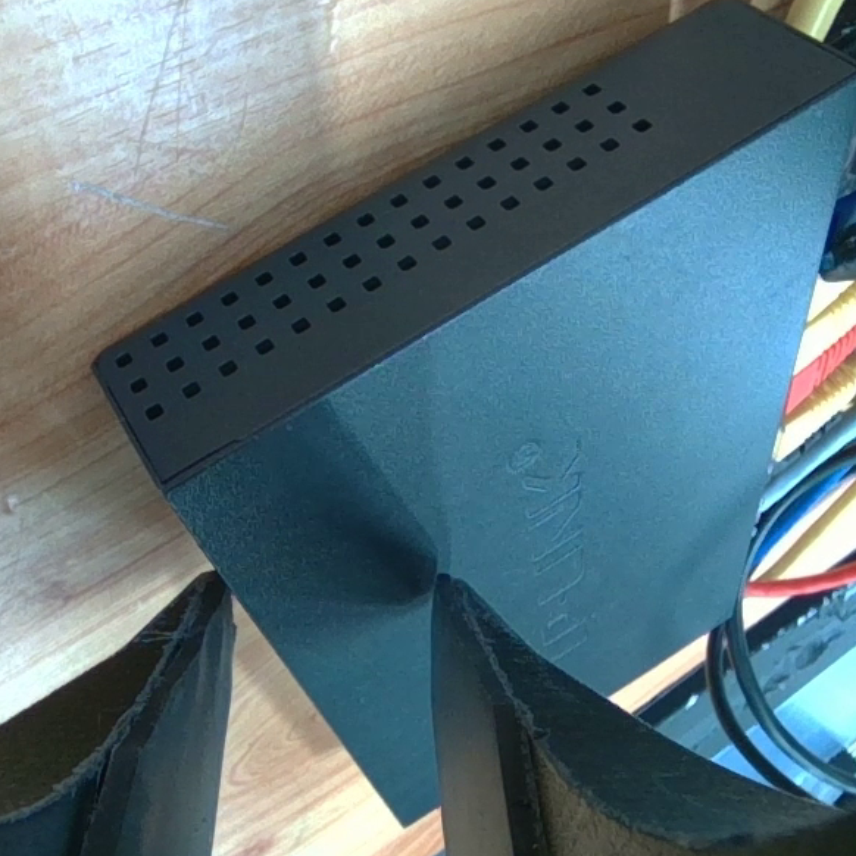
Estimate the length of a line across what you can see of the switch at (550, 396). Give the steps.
Actual span: about 9.9 cm
Edges: (238, 599), (828, 216)
Span in the image = sqrt((828 - 238)^2 + (599 - 216)^2) = 703 px
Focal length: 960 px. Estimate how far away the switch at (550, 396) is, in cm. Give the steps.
Depth = focal length * actual span / span in the image = 960 * 9.9 / 703 = 13.5 cm
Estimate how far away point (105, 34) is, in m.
0.095
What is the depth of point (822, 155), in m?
0.124
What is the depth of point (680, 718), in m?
0.446
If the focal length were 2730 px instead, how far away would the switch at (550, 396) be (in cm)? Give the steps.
Depth = focal length * actual span / span in the image = 2730 * 9.9 / 703 = 38.4 cm
